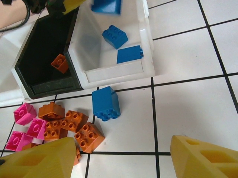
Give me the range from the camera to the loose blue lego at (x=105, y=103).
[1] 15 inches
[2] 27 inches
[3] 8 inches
[3] 8 inches
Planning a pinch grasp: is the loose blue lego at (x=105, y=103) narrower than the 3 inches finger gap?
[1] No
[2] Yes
[2] Yes
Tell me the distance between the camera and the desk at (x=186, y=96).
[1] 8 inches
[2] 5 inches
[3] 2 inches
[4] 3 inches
[1] 8 inches
